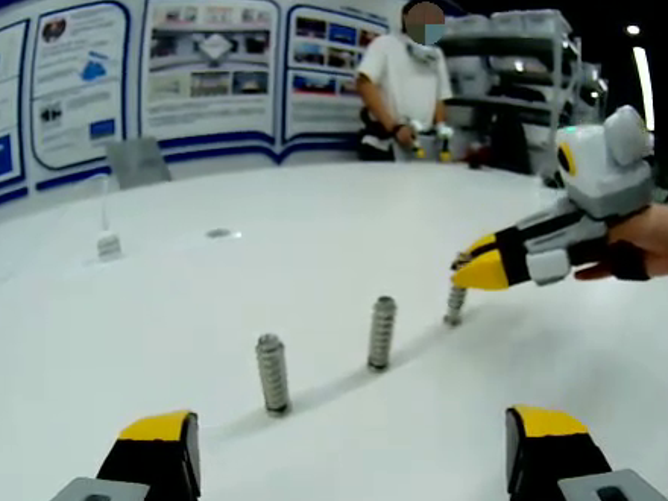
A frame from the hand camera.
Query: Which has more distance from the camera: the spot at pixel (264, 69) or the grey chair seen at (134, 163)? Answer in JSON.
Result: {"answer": "spot at pixel (264, 69)"}
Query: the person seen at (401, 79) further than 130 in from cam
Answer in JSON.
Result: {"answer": false}
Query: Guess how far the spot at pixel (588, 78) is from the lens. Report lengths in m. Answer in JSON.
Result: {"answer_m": 2.209}
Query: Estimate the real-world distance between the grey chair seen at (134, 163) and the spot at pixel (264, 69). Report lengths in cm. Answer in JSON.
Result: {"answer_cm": 126.0}
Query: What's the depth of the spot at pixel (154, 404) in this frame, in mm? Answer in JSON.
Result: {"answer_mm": 175}
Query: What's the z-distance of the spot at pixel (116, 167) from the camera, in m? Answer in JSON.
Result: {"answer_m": 1.051}
